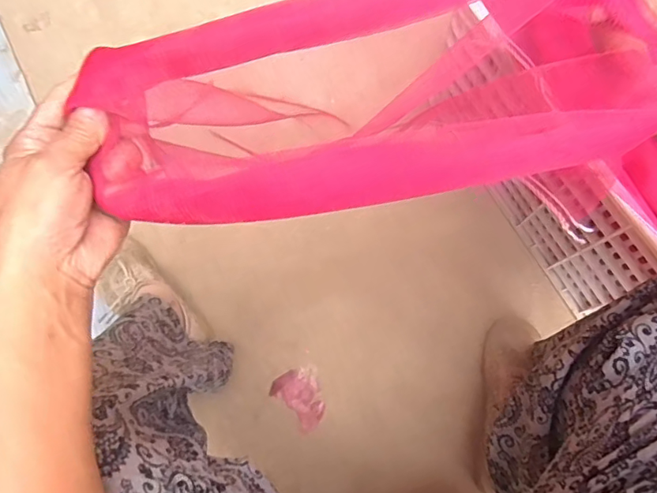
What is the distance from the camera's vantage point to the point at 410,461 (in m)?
0.74

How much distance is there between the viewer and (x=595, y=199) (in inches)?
22.84

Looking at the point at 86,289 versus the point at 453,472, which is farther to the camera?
the point at 453,472

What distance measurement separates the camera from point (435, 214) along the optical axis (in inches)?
29.99

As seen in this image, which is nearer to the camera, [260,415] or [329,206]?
[329,206]

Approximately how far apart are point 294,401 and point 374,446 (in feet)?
0.44

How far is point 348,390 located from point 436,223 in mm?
290

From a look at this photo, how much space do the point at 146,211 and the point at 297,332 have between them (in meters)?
0.53

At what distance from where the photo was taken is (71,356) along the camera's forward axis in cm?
29.2

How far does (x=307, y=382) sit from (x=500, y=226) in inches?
15.44

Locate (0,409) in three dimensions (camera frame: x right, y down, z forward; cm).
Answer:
(-16.9, 8.4, 26.8)

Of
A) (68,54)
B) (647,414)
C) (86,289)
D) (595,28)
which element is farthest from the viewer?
(68,54)

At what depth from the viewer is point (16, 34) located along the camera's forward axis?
948 millimetres

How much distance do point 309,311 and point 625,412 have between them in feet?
1.57

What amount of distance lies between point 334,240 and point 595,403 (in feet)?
1.44

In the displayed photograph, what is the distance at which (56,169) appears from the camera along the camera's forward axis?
0.910 feet

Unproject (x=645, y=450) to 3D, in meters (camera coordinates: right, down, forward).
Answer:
(0.241, 0.154, 0.381)

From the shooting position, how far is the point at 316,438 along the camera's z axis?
764mm

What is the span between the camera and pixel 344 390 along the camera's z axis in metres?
0.78

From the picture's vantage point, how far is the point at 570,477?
43.9 cm

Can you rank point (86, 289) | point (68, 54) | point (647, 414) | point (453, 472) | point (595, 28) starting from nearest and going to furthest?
1. point (595, 28)
2. point (86, 289)
3. point (647, 414)
4. point (453, 472)
5. point (68, 54)

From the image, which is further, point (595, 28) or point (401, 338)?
point (401, 338)

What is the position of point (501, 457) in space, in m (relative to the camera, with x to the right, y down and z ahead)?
(0.218, 0.265, 0.637)
